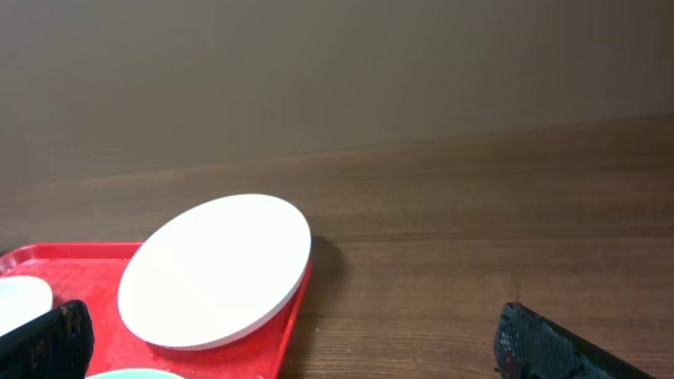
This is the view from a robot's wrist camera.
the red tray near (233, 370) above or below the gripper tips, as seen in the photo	Below.
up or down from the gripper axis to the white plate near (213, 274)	Down.
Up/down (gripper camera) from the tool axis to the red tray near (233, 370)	Down.
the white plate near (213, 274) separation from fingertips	13 in.
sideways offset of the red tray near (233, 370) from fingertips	Left 2 in.
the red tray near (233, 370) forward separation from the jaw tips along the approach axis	6 in.
